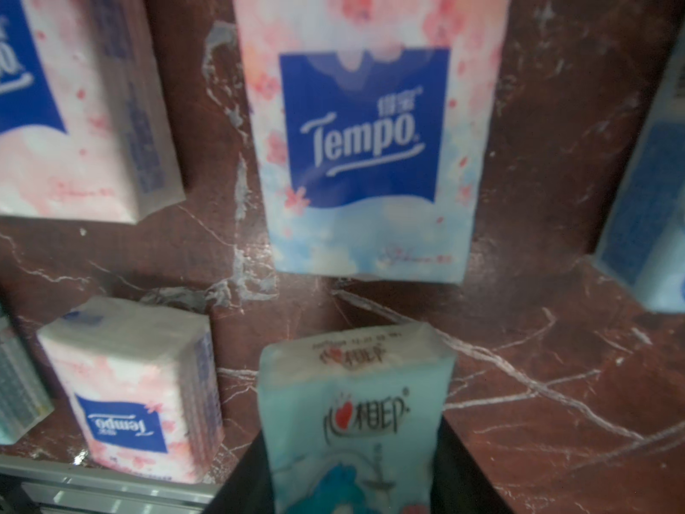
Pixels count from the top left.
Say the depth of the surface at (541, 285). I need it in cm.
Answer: Approximately 9.9 cm.
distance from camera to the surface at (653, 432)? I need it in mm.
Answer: Somewhere near 118 mm.
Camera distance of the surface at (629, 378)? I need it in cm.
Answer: About 10.9 cm.
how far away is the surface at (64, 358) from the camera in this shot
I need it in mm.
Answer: Its depth is about 110 mm.
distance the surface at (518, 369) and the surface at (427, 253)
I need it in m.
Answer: Roughly 0.081 m in a straight line.
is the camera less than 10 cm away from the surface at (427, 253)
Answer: yes
